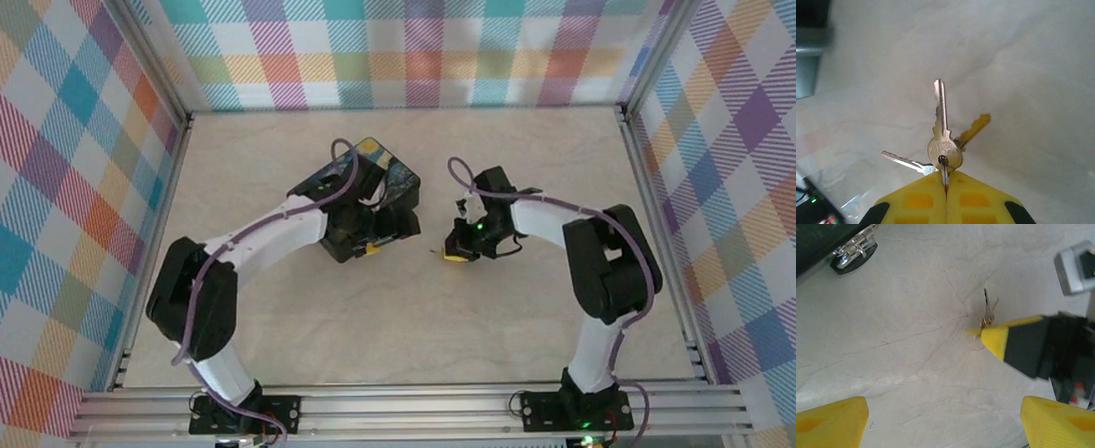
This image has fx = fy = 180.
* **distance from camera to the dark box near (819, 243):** 6.5 cm
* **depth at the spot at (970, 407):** 26.2 cm
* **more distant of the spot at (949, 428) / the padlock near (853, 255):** the spot at (949, 428)
